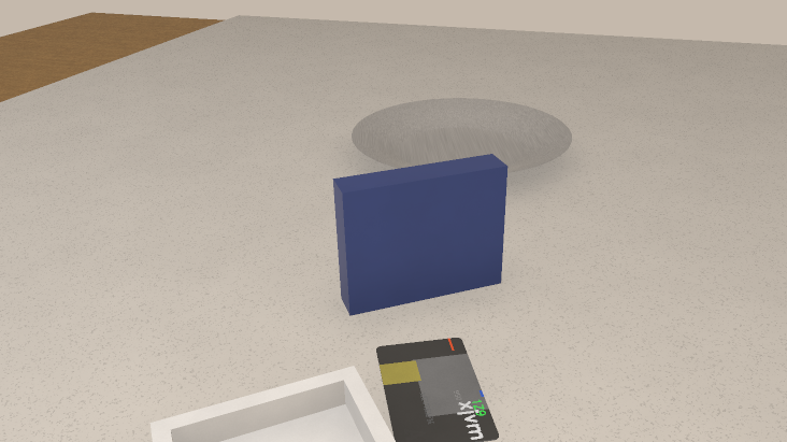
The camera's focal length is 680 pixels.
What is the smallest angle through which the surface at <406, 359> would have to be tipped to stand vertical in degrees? 90 deg
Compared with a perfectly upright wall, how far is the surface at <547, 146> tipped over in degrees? 64 deg
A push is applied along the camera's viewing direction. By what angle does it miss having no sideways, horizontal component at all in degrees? 62 deg
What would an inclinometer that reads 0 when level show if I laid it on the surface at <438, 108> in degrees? 25 deg
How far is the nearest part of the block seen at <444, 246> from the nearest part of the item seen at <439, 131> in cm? 11cm
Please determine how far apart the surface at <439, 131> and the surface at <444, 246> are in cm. 31cm
